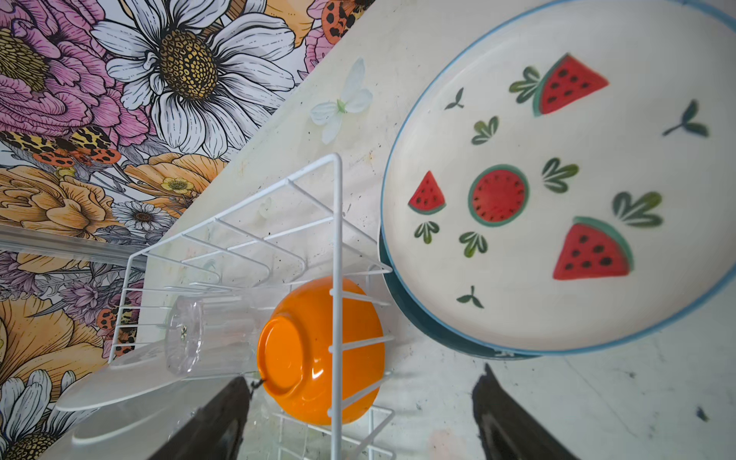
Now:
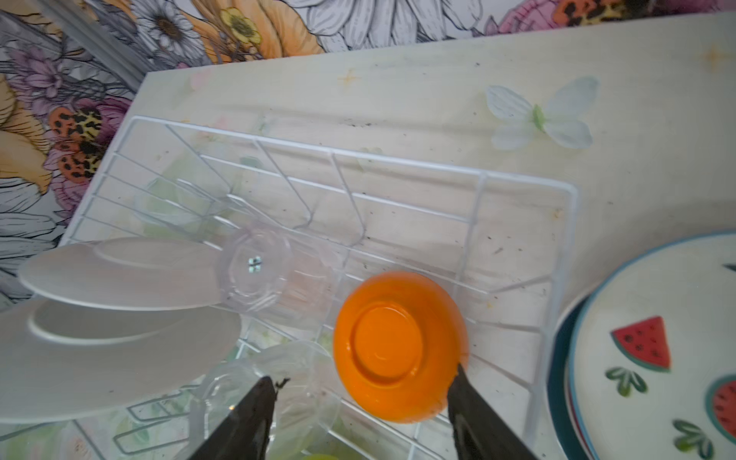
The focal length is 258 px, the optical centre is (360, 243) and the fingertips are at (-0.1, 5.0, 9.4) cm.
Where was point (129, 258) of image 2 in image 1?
[125, 363]
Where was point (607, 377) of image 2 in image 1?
[416, 237]
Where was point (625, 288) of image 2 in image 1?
[404, 167]
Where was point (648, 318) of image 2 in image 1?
[424, 177]
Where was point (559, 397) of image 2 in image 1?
[394, 280]
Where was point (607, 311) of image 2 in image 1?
[401, 191]
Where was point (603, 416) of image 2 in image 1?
[422, 267]
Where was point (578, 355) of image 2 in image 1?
[389, 234]
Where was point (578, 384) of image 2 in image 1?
[395, 256]
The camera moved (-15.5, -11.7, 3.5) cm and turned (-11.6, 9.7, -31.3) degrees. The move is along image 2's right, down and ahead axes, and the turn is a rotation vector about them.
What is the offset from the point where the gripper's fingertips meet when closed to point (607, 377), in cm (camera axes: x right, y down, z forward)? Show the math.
Match in image 1: (416, 237)
Lens distortion: small
Without the rotation = (416, 237) rotated by (11.6, -9.7, 31.3) degrees = (383, 205)
Disparity in x = 383 - 607 = -224 px
Pixels from centre = 383 - 360 = 23 px
Depth = (focal length * move right - pixels from centre * move ahead) / disparity = (258 * (-15.5) - 23 * 3.5) / (-224) = (-3999 - 80.5) / (-224) = -4079.5 / (-224) = 18.2 cm
Right of the camera ~ 17.5 cm
Down from the camera ~ 8.8 cm
Offset = (right, down, depth) - fingertips = (17.5, 8.8, 18.2) - (-0.1, 5.0, 9.4) = (17.6, 3.8, 8.8) cm
Is that point where the fingertips would close? no
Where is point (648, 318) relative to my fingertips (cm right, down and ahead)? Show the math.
Match in image 1: (424, 177)
Lens distortion: small
Without the rotation = (424, 177) rotated by (11.6, -9.7, 31.3) degrees = (423, 157)
Disparity in x = 423 - 648 = -225 px
Pixels from centre = 423 - 360 = 63 px
Depth = (focal length * move right - pixels from centre * move ahead) / disparity = (258 * (-15.5) - 63 * 3.5) / (-225) = (-3999 - 220.5) / (-225) = -4219.5 / (-225) = 18.8 cm
Right of the camera ~ 21.1 cm
Down from the camera ~ 5.0 cm
Offset = (right, down, depth) - fingertips = (21.1, 5.0, 18.8) - (-0.1, 5.0, 9.4) = (21.2, 0.0, 9.4) cm
Is that point where the fingertips would close? no
